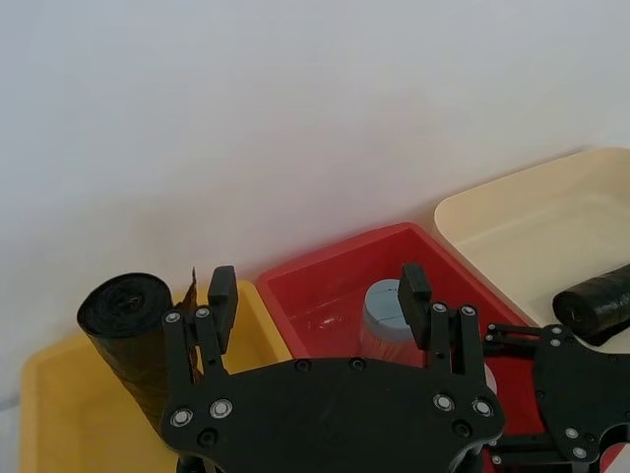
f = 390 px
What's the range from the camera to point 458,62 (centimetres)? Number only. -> 35.3
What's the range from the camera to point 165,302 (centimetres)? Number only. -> 21.0
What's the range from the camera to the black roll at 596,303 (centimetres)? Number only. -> 38.8
